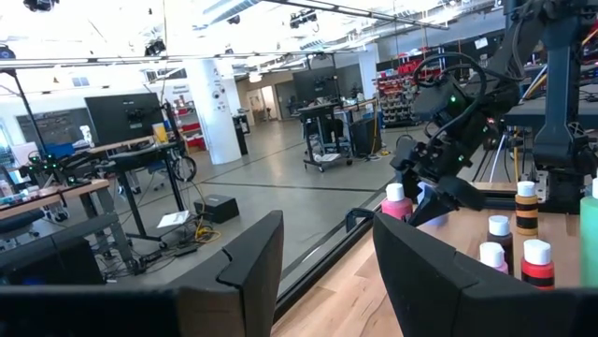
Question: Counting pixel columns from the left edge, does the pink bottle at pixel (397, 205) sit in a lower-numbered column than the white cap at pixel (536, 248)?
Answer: yes

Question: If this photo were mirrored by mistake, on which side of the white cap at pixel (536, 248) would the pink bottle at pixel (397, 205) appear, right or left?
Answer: right

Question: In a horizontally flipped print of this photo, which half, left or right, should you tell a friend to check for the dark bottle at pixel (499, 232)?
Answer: left

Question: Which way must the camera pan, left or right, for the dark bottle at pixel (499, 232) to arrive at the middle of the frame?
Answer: right

